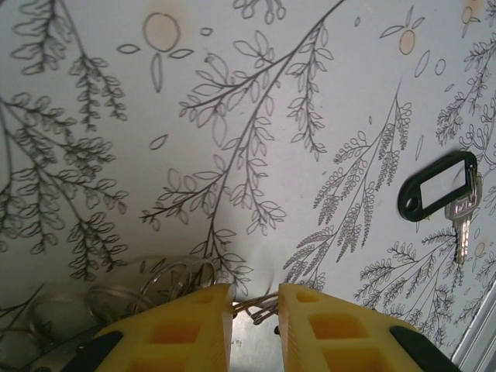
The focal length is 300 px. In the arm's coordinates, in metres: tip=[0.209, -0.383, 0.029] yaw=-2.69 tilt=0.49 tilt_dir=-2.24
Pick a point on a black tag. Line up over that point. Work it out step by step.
Black tag: at (438, 186)
Going straight down, the gripper lands at: (238, 275)
Gap right in the image ≈ 0.100 m
Gap up in the image ≈ 0.021 m
Image right, in the arm's axes = (cos(yaw), sin(yaw)) = (cos(-2.69), sin(-2.69)) = (-0.900, -0.436)
Image up, in the arm's axes = (-sin(yaw), cos(yaw)) = (0.436, -0.900)
Move = gap right × image right + gap up × image up = 0.100 × (-0.900, -0.436) + 0.021 × (0.436, -0.900) = (-0.081, -0.062) m
Target = tip + move = (0.209, -0.383) + (-0.081, -0.062) = (0.128, -0.445) m
Length of the move = √((-0.081)² + (-0.062)²) = 0.102 m
Lined up before moving (within 0.02 m)? 0.102 ≥ 0.02, so no
